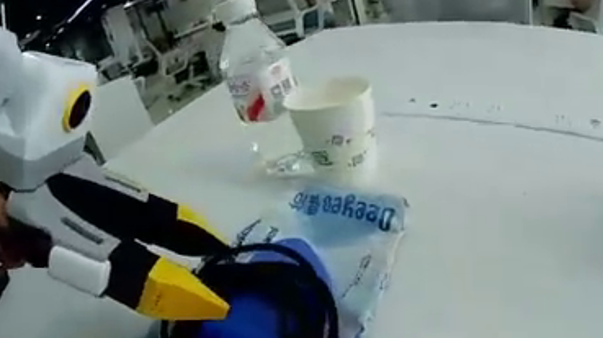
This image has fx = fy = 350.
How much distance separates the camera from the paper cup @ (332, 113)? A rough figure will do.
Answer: 26 centimeters
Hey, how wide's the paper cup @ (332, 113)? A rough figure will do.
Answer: 7 centimeters
